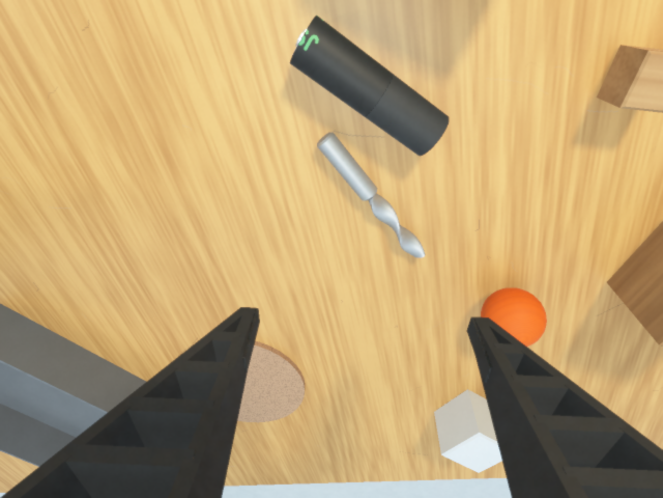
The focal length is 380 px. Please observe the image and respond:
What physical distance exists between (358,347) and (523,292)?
0.11m

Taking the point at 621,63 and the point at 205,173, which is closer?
the point at 621,63

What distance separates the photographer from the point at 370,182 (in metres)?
0.19

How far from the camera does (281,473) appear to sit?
1.234 ft

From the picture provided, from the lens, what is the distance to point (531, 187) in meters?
0.20

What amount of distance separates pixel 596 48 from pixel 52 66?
0.24 meters

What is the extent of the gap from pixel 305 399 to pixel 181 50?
25.4cm

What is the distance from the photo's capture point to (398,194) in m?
0.20

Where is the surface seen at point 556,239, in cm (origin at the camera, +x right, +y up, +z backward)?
(12.4, 0.5, -21.1)

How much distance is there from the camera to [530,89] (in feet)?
0.56

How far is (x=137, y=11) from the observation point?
0.17 metres

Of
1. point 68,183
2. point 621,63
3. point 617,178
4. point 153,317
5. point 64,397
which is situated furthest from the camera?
point 64,397

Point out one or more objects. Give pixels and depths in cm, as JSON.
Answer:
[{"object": "battery", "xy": [368, 87], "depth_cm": 15.6}, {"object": "coaster", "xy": [270, 386], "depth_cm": 29.5}, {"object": "tray", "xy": [41, 407], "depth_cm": 33.5}, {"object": "cube", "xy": [467, 432], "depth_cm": 26.4}, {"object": "ball", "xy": [516, 313], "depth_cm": 20.6}, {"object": "block", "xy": [635, 79], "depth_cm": 14.8}]

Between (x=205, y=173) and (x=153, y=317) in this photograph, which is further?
(x=153, y=317)

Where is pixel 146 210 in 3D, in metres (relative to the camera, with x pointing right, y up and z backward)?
(-0.106, 0.022, -0.220)

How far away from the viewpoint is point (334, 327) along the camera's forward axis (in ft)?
0.85

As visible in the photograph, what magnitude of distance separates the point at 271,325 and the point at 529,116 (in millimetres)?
195

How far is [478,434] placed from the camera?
10.11 inches
